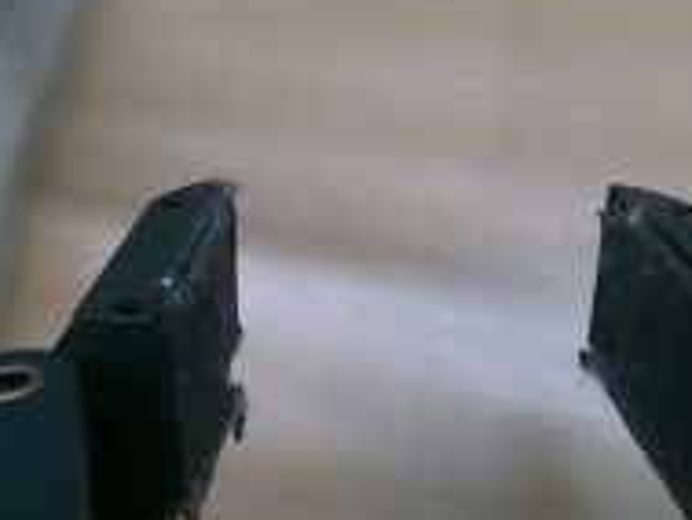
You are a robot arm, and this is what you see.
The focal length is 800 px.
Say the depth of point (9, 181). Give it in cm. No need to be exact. Roughly 16 cm.
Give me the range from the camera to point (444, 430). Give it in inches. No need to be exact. Roughly 5 in.
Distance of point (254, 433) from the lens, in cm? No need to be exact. Roughly 13 cm.
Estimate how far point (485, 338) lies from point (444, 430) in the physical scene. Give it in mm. Roughly 17 mm.
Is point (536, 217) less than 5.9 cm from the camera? No.
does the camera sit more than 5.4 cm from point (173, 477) Yes.
